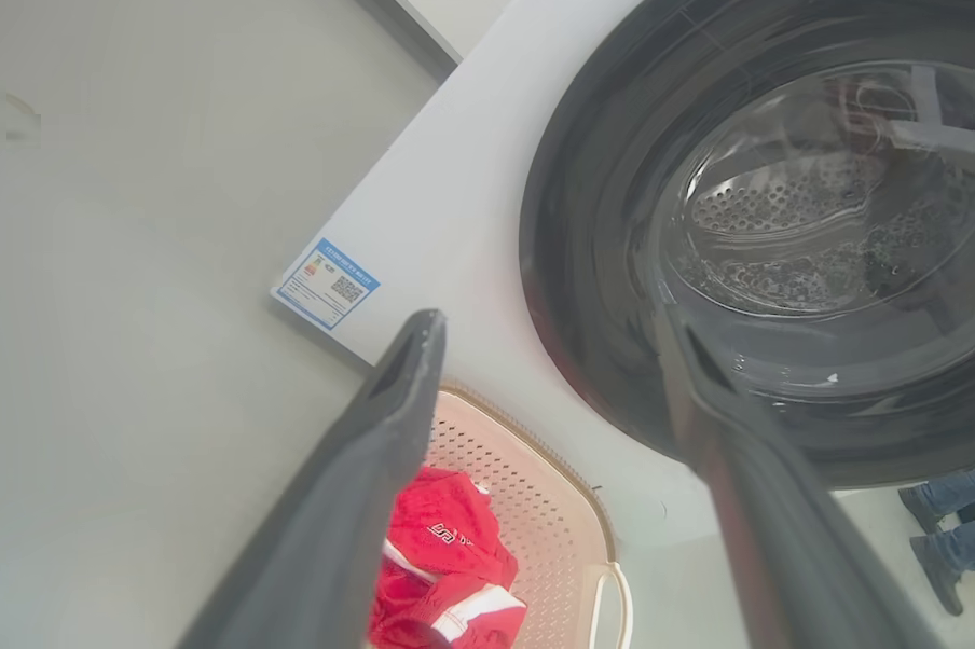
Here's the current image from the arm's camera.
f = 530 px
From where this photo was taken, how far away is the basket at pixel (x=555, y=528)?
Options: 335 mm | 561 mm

561 mm

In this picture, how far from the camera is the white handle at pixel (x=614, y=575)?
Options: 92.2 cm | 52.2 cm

52.2 cm

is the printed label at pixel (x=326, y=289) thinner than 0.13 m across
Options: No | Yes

Yes

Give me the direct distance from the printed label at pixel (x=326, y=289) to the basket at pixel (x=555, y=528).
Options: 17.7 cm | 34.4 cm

34.4 cm

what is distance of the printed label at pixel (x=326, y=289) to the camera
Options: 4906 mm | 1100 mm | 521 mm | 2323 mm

521 mm

